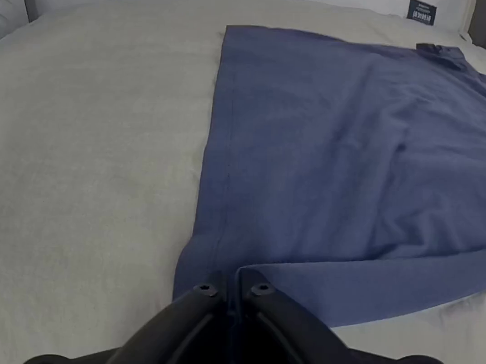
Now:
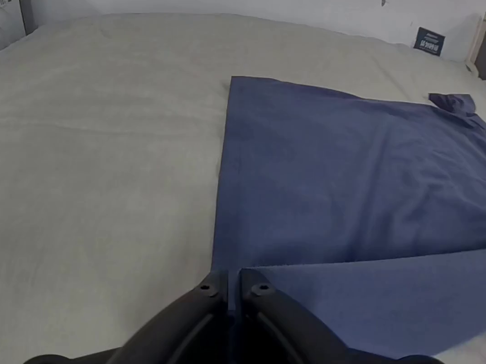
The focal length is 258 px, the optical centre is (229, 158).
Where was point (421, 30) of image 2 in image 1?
[413, 1]
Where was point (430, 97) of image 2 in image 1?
[419, 46]
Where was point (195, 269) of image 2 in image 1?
[190, 143]
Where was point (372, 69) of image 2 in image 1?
[361, 26]
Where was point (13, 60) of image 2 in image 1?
[20, 37]
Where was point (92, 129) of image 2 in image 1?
[99, 65]
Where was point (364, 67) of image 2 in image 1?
[353, 25]
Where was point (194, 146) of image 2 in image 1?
[191, 67]
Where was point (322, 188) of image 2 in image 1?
[309, 89]
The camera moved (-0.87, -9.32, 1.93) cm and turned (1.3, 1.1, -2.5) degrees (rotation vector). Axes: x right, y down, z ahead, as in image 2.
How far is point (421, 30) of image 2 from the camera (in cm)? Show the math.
In image 1: (413, 1)
Lens distortion: too large to triangulate
Depth: about 86.9 cm
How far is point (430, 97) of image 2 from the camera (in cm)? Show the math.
In image 1: (419, 46)
Lens distortion: too large to triangulate
Depth: about 43.8 cm
